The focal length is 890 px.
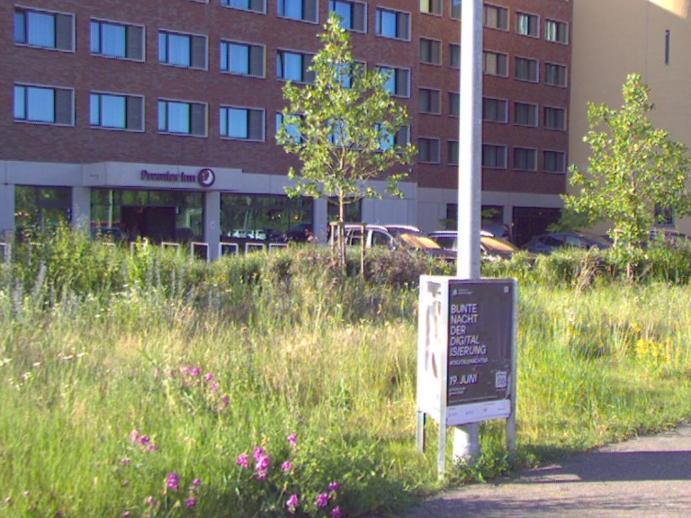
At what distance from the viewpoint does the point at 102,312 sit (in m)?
9.53

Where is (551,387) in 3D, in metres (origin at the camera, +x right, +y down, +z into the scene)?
(1.74, 1.06, 7.70)

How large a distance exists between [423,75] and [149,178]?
79.0ft

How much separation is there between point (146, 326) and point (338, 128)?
28.8 feet

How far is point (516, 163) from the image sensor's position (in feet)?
203

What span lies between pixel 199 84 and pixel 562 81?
3270 cm

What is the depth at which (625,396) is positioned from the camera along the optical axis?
8121mm

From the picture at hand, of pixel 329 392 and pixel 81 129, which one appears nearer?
pixel 329 392

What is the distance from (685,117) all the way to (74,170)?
31894mm

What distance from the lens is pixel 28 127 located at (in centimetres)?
3602

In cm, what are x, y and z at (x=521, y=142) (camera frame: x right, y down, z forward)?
(1204, -771, 6187)

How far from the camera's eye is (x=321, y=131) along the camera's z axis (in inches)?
704

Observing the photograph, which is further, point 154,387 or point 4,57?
point 4,57

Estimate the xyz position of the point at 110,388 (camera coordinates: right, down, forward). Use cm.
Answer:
(-162, 85, 609)

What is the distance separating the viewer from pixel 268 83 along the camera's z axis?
4358 centimetres

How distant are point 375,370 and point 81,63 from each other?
32323 millimetres

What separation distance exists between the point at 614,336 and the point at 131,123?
3091 cm

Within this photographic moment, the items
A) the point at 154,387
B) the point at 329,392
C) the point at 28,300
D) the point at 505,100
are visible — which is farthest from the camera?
the point at 505,100

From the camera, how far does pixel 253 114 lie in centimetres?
4310

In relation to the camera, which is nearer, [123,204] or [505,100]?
[123,204]

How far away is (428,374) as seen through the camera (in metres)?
6.20

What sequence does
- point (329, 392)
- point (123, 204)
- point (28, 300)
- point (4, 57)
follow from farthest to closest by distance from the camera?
point (123, 204), point (4, 57), point (28, 300), point (329, 392)

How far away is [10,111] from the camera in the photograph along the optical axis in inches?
1400
